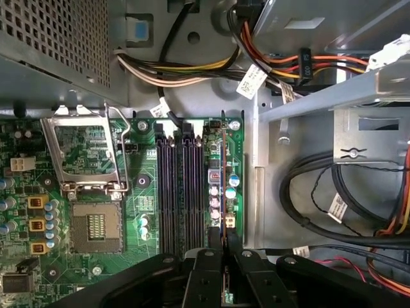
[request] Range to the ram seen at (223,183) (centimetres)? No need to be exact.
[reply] around 20 centimetres
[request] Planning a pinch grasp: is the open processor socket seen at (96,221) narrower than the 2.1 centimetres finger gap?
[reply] nope
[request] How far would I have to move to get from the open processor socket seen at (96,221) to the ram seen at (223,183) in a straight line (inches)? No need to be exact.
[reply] around 4 inches
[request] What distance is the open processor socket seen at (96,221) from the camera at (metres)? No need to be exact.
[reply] around 0.20 metres
